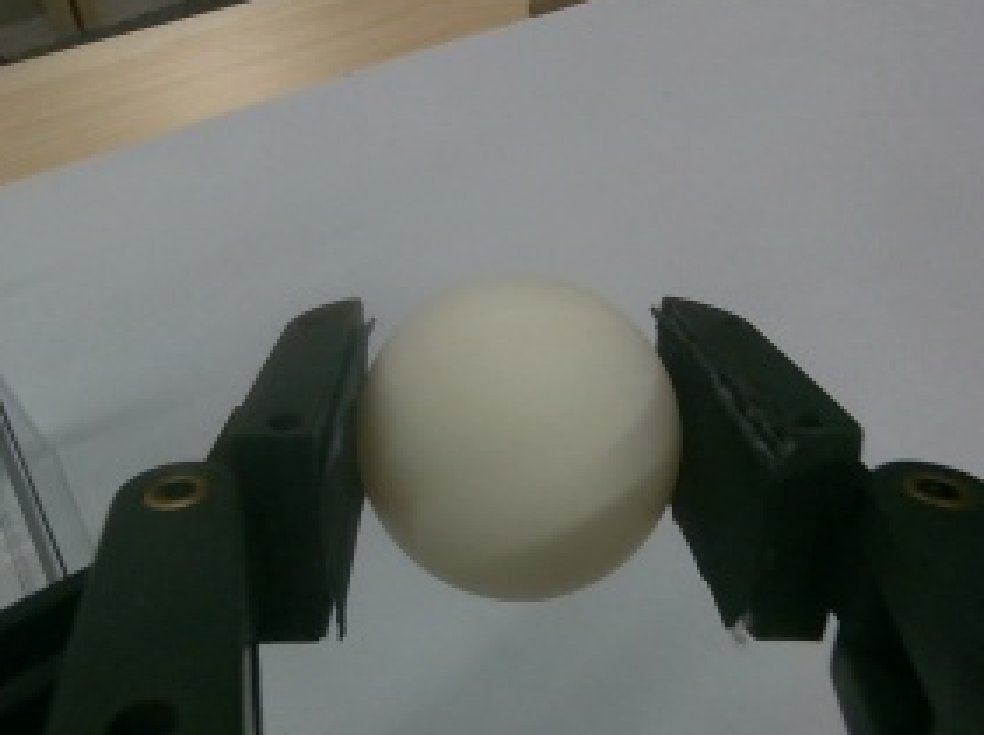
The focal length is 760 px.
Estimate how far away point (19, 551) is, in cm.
20.4
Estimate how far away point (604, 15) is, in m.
0.384
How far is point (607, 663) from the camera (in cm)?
20.3
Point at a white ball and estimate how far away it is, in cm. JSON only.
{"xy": [516, 446], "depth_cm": 7.8}
